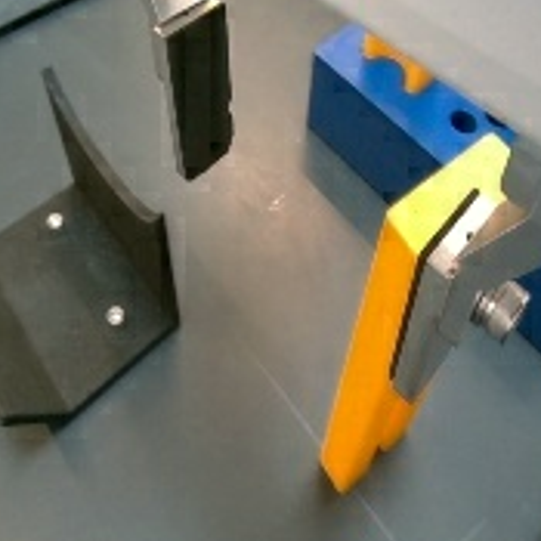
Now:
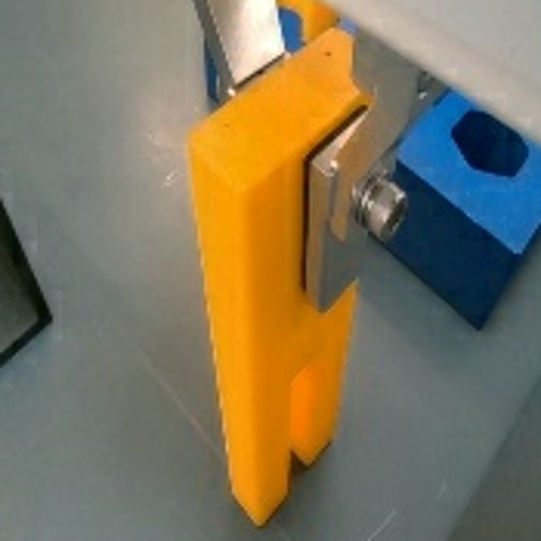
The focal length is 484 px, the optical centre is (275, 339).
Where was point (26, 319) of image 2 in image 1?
[160, 323]
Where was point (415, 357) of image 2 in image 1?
[499, 387]
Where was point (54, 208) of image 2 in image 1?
[175, 222]
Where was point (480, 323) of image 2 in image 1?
out of view
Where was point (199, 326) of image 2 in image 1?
[308, 341]
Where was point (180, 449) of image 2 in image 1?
[295, 450]
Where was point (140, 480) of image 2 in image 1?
[262, 473]
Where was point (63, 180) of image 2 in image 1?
[182, 197]
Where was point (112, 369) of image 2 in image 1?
[234, 373]
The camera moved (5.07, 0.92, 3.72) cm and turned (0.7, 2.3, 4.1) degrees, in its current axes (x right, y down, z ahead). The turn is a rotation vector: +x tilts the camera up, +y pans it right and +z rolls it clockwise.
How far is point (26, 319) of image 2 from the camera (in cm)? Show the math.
In image 1: (160, 323)
Lens distortion: small
Without the rotation = (160, 323) rotated by (-0.7, -2.3, -4.1) degrees = (139, 338)
Disparity in x = 139 - 26 = 113 px
Pixels from centre = 139 - 275 = -136 px
Depth = (focal length * move right - pixels from centre * move ahead) / disparity = (484 * 5.07 - (-136) * 3.72) / 113 = (2453.88 - (-505.92)) / 113 = 2959.8 / 113 = 26.2 cm
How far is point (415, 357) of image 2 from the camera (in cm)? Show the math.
In image 1: (499, 387)
Lens distortion: small, but non-square pixels can throw off triangulation
Depth by eye ≈ 26.6 cm
